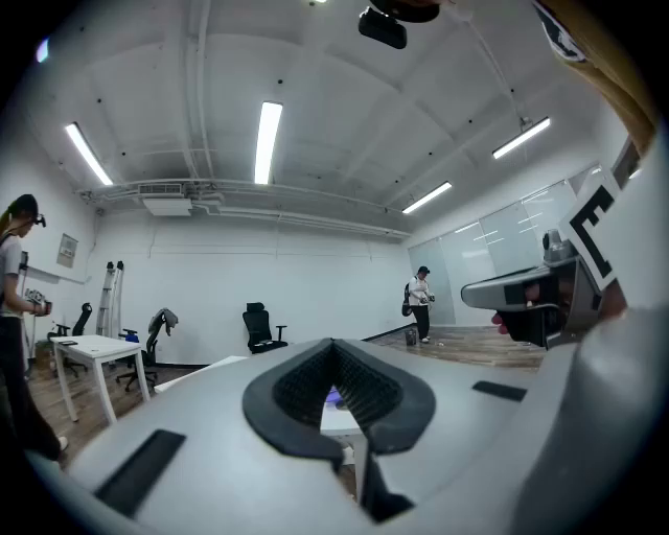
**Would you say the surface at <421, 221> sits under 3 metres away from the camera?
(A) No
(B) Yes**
A

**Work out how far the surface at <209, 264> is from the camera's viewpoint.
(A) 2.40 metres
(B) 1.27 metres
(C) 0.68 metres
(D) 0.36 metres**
A

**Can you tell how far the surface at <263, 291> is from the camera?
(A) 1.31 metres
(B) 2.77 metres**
B

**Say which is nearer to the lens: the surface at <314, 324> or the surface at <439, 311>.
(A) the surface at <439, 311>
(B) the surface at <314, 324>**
B

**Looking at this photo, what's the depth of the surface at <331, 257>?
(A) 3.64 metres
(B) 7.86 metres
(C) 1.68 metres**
A

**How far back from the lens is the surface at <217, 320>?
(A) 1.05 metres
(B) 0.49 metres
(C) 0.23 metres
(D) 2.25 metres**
D

